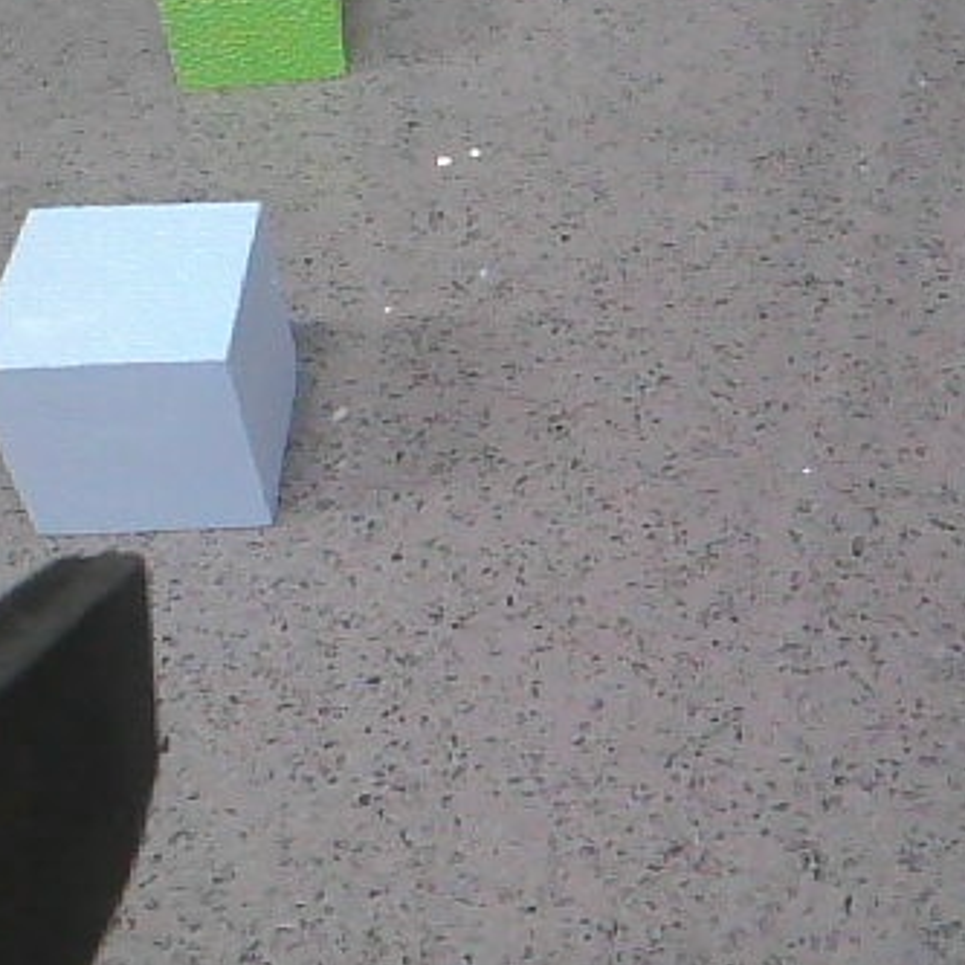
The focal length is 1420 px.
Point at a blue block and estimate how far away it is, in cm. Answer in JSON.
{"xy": [128, 372], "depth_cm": 33.1}
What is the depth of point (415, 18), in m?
0.558
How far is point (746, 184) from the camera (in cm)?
47.3
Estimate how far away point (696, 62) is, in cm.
52.9
